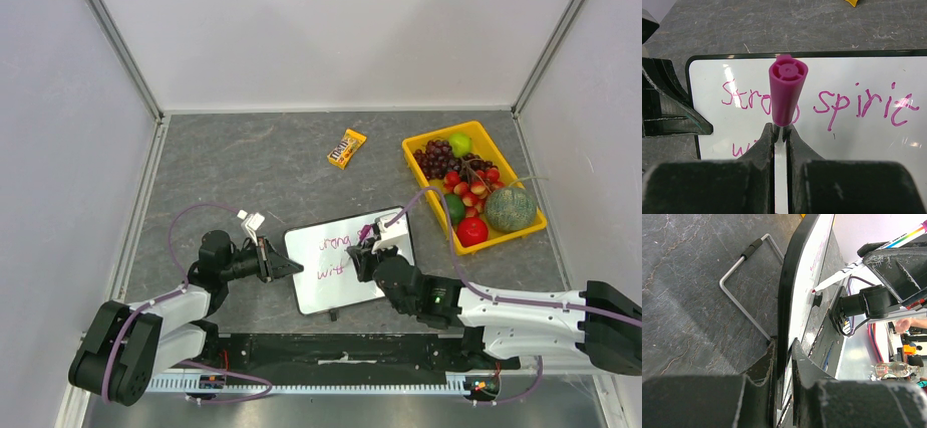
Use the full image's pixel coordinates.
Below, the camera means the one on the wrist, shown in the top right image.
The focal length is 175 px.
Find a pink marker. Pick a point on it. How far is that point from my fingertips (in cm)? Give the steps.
Where the fingertips would meet: at (781, 128), depth ≈ 14.9 cm
Pink marker: at (786, 91), depth ≈ 6.2 cm
Ahead = object depth - fingertip depth = 6.2 - 14.9 = -8.7 cm
Right of the fingertips ≈ 0.3 cm
Down from the fingertips ≈ -2.4 cm
Total distance = sqrt(ahead^2 + right^2 + down^2) = sqrt((-8.7)^2 + 0.3^2 + (-2.4)^2) = 9.0 cm
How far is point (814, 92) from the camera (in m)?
0.18
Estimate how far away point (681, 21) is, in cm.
51.6
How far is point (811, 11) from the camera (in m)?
0.39
